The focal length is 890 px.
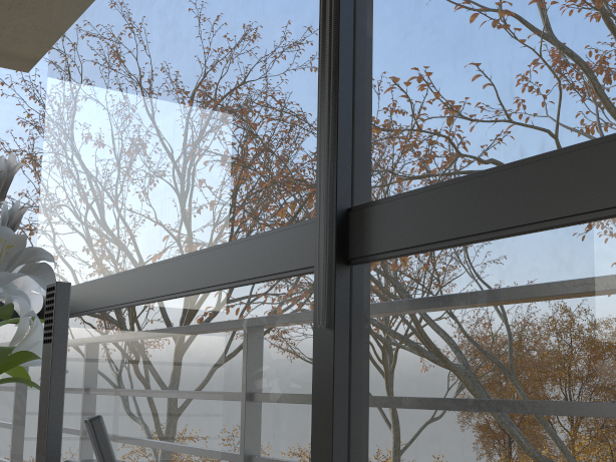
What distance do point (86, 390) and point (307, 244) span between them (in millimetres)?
5022

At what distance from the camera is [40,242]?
5020 millimetres

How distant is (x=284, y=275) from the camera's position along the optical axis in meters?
1.59

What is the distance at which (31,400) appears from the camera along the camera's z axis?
4747 millimetres

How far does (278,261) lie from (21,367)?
708 millimetres

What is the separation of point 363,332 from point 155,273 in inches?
103

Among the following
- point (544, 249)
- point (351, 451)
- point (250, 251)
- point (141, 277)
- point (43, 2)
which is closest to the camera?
point (250, 251)

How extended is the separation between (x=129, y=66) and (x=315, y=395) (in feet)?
10.9

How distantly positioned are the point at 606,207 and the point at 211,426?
104 inches

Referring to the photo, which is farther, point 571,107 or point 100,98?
point 100,98

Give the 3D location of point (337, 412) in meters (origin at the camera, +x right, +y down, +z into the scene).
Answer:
(0.05, 0.28, 1.38)

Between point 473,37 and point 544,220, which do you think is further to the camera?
point 473,37

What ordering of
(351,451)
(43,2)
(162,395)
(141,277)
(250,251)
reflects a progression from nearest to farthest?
(250,251)
(141,277)
(351,451)
(162,395)
(43,2)

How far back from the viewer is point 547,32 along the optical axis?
1140 centimetres

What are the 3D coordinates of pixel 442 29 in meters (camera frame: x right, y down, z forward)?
(0.45, -0.67, 3.02)

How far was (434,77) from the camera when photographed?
310cm

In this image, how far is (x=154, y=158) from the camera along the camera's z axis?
13.3 ft

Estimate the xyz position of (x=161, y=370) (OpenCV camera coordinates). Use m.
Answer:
(-0.62, 0.59, 3.73)

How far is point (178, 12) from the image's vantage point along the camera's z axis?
4.16 metres

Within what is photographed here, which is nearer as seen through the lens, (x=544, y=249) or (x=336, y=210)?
(x=336, y=210)

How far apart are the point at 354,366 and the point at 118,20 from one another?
213 centimetres

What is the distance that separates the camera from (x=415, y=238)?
4.21 feet

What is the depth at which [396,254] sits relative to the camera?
1320mm
